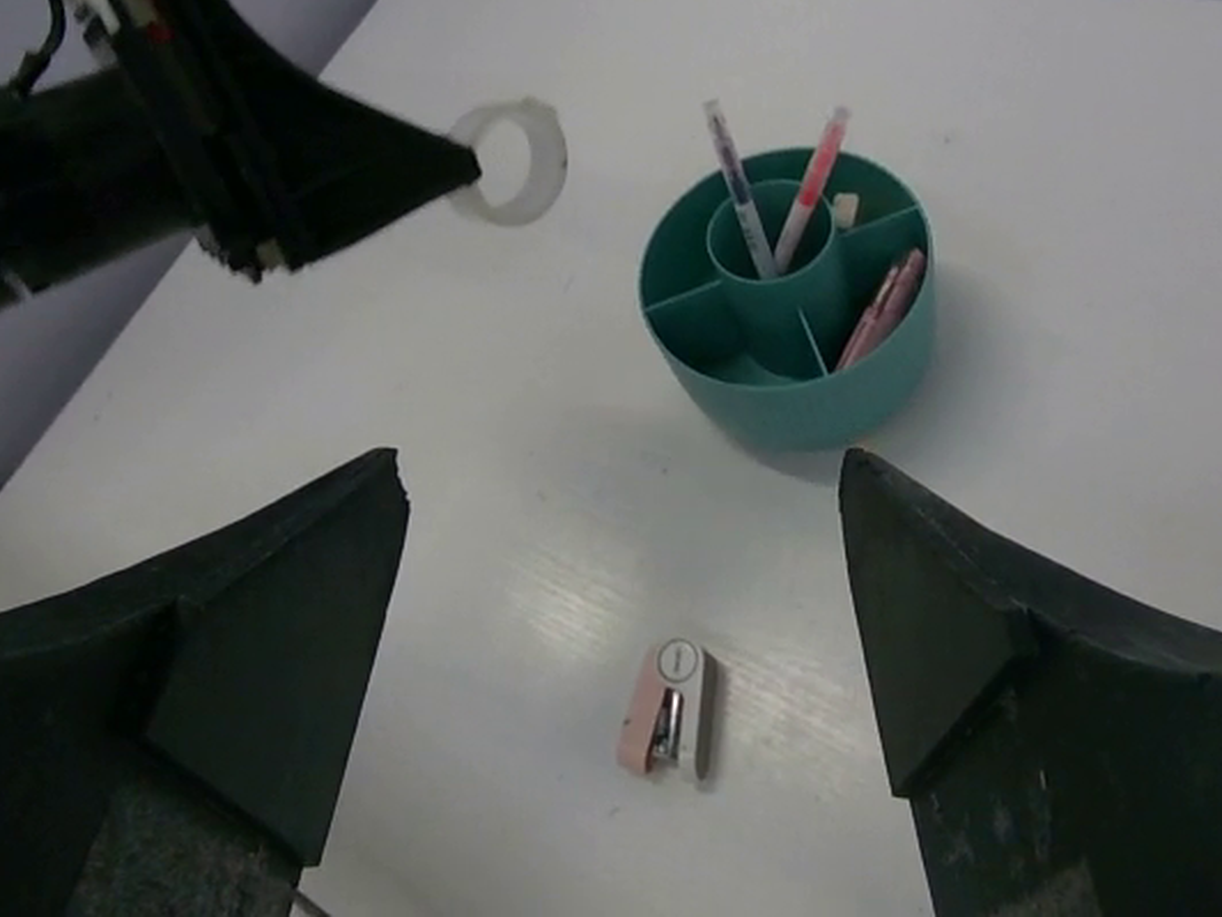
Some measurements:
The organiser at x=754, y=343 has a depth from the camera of 481 millimetres.
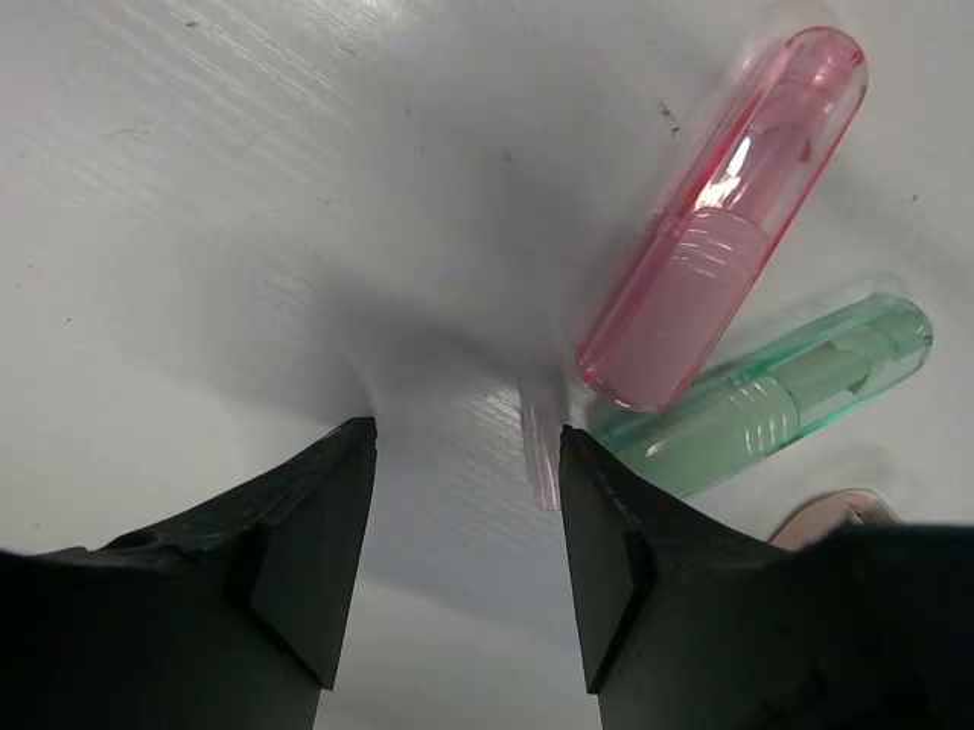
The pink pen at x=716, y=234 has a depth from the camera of 123 millimetres.
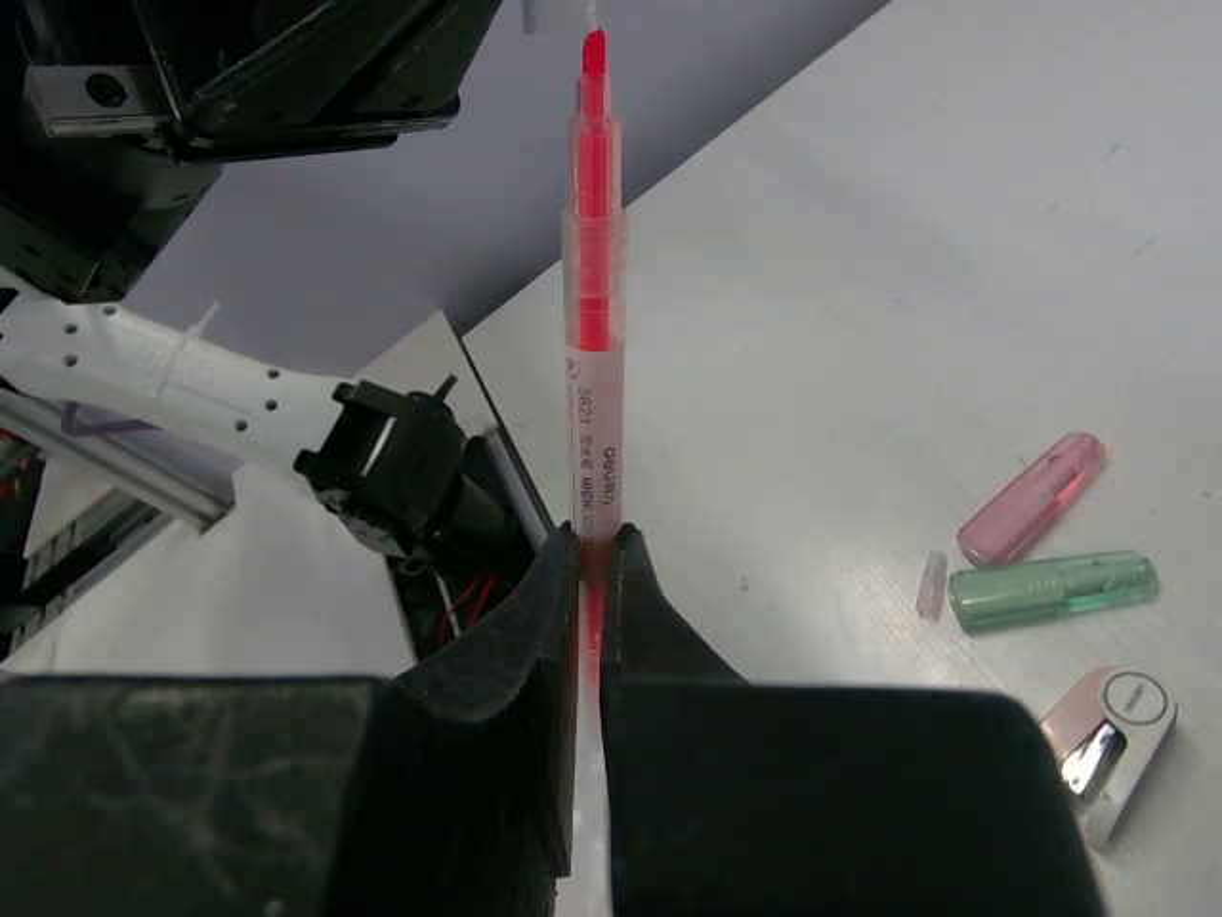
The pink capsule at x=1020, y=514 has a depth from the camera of 361 millimetres.
